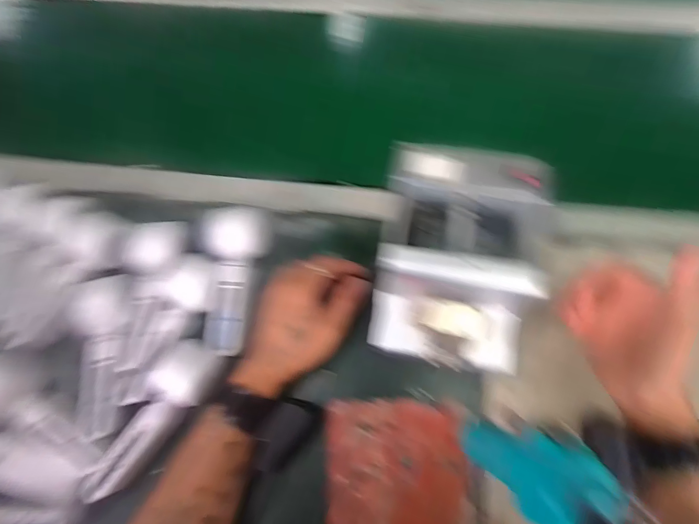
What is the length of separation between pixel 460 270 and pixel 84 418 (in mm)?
396

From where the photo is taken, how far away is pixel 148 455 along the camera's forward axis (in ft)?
1.350

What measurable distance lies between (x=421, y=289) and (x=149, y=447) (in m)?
0.316

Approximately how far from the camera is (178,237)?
0.453 m

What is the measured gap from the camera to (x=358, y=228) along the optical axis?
49.3 centimetres

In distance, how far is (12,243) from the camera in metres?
0.467

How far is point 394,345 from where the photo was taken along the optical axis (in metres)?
0.380

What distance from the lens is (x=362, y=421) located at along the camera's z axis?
0.396 metres

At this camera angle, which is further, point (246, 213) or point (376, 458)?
point (246, 213)

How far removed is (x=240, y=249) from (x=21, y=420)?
0.272 metres

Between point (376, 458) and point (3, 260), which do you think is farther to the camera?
point (3, 260)

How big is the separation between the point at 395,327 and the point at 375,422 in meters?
0.097

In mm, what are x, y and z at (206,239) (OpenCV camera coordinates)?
(-160, -25, 453)

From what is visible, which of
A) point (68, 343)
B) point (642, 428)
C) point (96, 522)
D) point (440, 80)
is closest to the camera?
point (642, 428)

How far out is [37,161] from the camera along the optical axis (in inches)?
19.47

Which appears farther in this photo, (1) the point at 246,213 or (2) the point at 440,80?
(2) the point at 440,80

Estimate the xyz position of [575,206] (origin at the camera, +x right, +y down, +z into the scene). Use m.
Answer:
(0.294, -0.072, 0.526)

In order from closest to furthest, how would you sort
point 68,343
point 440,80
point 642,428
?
point 642,428, point 68,343, point 440,80

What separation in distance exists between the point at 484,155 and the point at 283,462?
352 millimetres

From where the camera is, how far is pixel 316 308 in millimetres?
417

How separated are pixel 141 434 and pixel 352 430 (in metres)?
0.208

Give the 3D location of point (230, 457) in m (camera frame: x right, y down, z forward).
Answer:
(-0.112, 0.185, 0.381)

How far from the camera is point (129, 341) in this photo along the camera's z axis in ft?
1.423
